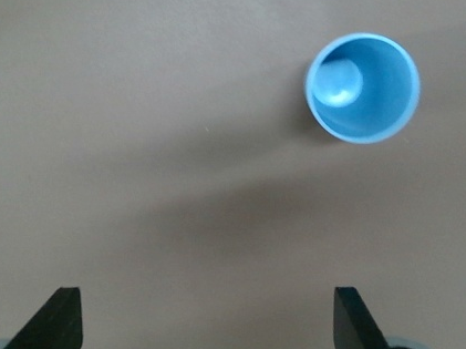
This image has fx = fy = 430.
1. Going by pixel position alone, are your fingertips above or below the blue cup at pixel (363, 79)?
Below
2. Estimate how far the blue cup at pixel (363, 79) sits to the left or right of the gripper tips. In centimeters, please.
12.9 cm right
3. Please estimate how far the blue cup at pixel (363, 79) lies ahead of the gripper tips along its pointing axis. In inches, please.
About 9.6 in
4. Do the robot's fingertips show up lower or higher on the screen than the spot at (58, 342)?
Higher
